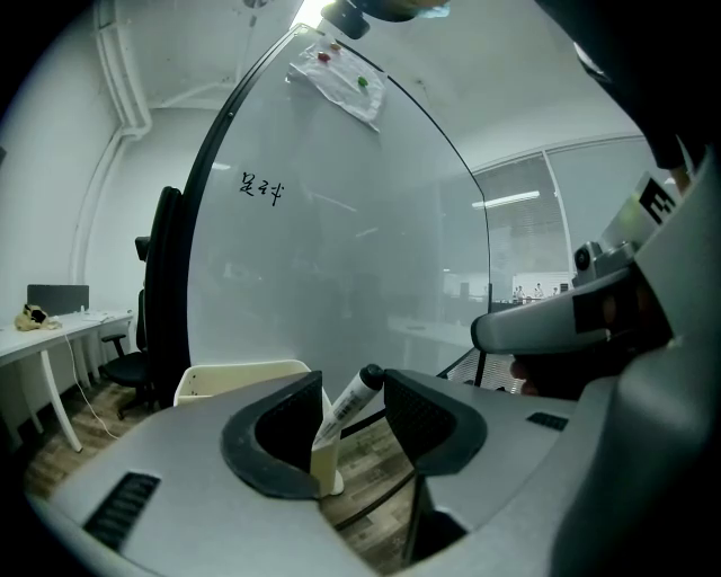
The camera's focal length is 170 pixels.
> farther from camera: the surface at column 339, row 331 than the cream marker box located at column 231, row 381? Reply YES or NO.
YES
> If I'm looking through this camera, how far away is the surface at column 498, row 327 in m?
~0.081 meters
> For this image, is the camera closer to the surface at column 395, row 310 or not, when compared with the surface at column 430, row 338? Reply YES or NO.
YES
> Figure out whether the surface at column 438, row 231 or the surface at column 267, row 303 is nearer the camera.
The surface at column 267, row 303
> Depth reading at the surface at column 285, row 218 in m?
~0.174 meters
